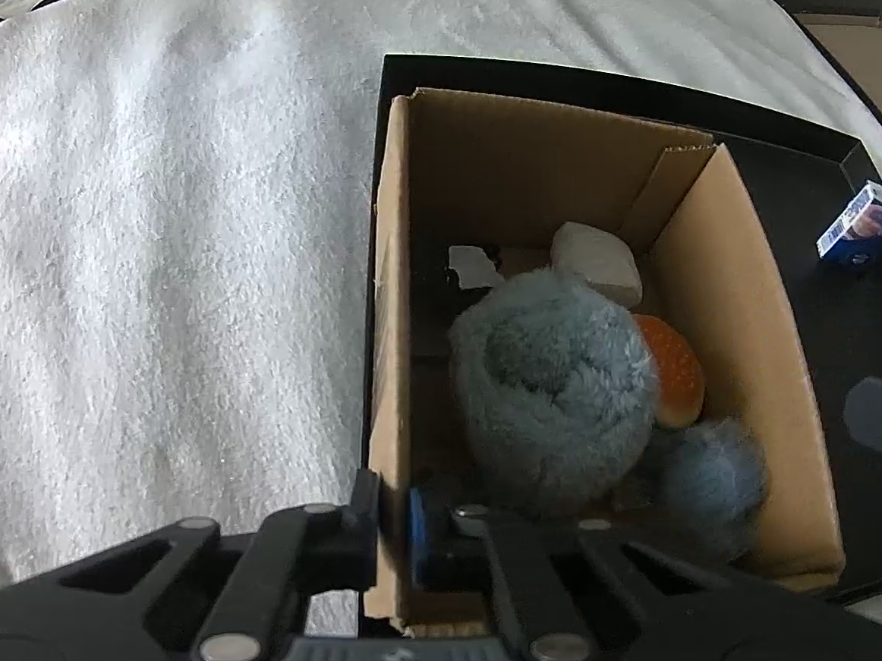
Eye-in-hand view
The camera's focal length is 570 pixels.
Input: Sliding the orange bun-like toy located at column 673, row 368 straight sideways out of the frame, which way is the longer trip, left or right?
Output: left
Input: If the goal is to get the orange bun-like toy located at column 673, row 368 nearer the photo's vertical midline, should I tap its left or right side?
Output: right
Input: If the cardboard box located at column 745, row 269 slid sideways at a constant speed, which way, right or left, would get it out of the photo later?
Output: left
